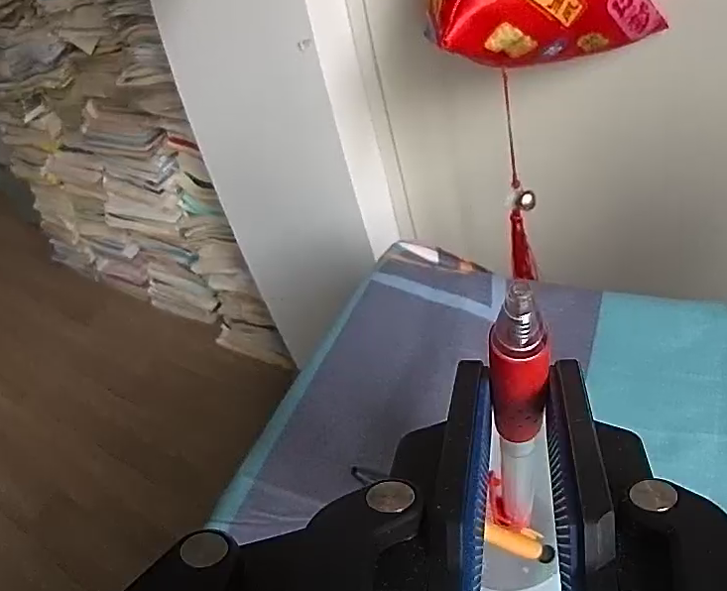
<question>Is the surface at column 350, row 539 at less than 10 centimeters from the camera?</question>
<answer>yep</answer>
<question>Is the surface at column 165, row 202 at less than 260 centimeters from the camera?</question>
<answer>yep</answer>
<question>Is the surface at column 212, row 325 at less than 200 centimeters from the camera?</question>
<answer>yep</answer>
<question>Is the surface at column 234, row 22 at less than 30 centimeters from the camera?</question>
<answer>nope</answer>
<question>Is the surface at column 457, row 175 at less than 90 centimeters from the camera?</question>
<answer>yep</answer>
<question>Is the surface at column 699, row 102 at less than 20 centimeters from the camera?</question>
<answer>nope</answer>
